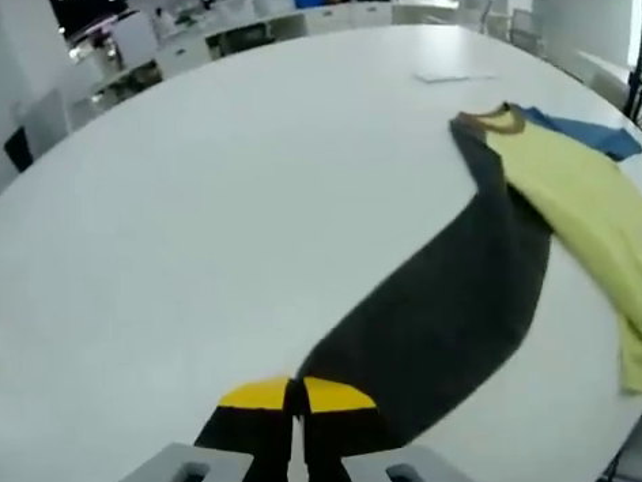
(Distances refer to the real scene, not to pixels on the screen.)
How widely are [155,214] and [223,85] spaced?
1.400 ft

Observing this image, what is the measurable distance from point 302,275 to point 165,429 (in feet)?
0.53

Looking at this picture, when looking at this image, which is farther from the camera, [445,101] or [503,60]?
[503,60]

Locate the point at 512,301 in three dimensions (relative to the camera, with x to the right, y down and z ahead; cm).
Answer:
(14.1, 4.1, 17.4)

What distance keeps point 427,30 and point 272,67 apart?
2.247ft

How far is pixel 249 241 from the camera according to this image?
0.25 metres

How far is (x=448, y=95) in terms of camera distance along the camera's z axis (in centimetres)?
41.2

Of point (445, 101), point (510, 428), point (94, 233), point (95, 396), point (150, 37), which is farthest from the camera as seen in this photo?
point (150, 37)

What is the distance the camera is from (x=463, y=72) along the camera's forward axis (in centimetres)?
49.3

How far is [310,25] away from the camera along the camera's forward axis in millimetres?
1809

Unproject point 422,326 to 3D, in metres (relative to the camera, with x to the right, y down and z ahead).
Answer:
(0.066, 0.053, 0.172)

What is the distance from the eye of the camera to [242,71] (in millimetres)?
621

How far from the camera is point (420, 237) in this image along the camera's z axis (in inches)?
9.26

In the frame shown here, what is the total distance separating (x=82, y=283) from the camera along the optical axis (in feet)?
0.81

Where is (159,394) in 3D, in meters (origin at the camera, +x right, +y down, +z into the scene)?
(-0.118, 0.114, 0.169)

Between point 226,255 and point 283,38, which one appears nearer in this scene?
point 226,255

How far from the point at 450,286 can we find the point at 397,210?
9.3 centimetres

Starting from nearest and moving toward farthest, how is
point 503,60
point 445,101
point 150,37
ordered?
point 445,101 < point 503,60 < point 150,37

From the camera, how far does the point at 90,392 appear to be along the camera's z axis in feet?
0.54

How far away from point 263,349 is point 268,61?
71.6 centimetres

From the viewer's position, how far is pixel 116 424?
150 mm

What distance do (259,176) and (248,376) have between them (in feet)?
0.71

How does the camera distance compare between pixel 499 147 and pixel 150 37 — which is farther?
pixel 150 37
